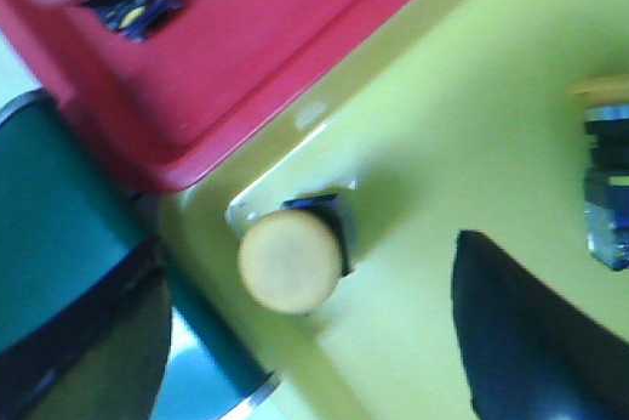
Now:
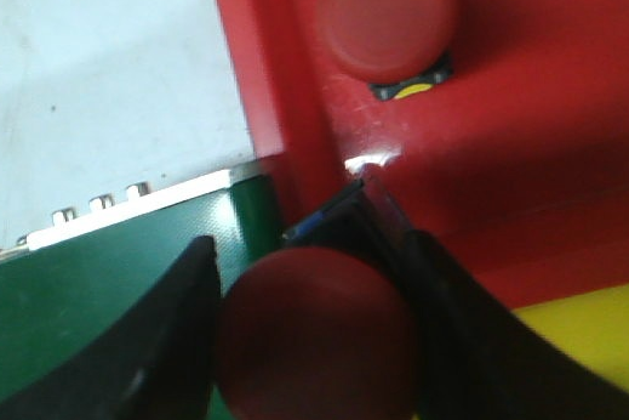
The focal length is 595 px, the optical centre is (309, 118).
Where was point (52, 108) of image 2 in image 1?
out of view
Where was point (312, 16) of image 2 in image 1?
[73, 10]
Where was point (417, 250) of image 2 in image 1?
on the gripper
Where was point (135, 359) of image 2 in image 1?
on the gripper
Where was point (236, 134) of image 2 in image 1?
hidden
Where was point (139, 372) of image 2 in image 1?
on the gripper
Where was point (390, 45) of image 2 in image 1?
out of view
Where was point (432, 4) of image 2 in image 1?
out of view
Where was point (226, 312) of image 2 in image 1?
on the gripper
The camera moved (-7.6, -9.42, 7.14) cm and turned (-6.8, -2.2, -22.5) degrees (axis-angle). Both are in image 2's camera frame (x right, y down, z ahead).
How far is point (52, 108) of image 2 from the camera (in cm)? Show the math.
In image 1: out of view, so can't triangulate
Depth by eye ≈ 27.1 cm
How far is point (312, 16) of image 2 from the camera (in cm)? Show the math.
In image 1: (73, 10)
Lens distortion: small
Without the rotation = (73, 10) rotated by (6.8, 2.2, 22.5) degrees = (164, -142)
Disparity in y = -142 − 16 = -158 px
Pixels from centre = -142 − 118 = -260 px
Depth = (focal length × move down − pixels from centre × move ahead) / disparity = (595 × (-9.42) − (-260) × 7.14) / (-158) = (-5604.9 − (-1856.4)) / (-158) = -3748.5 / (-158) = 23.7 cm
